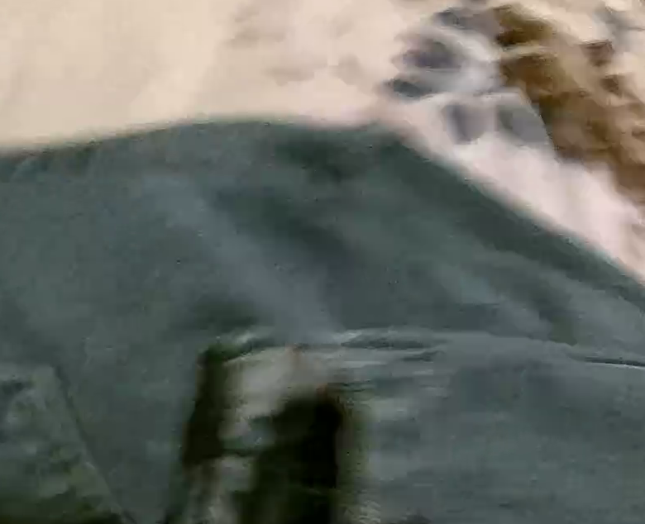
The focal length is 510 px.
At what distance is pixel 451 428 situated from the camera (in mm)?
131

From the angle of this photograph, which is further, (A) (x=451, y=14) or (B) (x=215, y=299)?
(A) (x=451, y=14)

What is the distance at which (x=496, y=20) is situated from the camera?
0.234 meters

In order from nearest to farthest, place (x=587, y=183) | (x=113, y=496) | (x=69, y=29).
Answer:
(x=113, y=496) → (x=69, y=29) → (x=587, y=183)

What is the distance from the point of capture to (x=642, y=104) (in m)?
0.265

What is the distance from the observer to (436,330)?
0.140 m

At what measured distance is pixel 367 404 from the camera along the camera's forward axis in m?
0.124

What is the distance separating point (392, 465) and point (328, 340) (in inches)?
1.42

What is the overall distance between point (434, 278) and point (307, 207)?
0.138 ft

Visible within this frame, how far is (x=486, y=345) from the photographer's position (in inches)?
5.69

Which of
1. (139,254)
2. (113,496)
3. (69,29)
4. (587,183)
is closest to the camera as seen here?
(113,496)

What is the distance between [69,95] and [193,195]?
52 millimetres

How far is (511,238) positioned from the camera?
0.537 feet

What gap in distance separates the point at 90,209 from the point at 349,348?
2.95 inches

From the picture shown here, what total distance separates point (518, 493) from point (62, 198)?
5.93 inches

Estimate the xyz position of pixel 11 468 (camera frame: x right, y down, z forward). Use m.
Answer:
(-0.072, 0.045, 0.094)

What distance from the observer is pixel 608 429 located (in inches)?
5.93

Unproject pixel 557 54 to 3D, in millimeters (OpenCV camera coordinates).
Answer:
(128, -119, 240)

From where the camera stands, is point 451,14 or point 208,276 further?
point 451,14

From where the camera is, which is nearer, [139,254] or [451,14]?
[139,254]

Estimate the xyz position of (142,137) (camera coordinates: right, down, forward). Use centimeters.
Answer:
(-4.8, -3.6, 13.2)

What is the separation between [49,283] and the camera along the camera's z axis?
110mm

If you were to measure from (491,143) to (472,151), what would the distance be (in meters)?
0.013
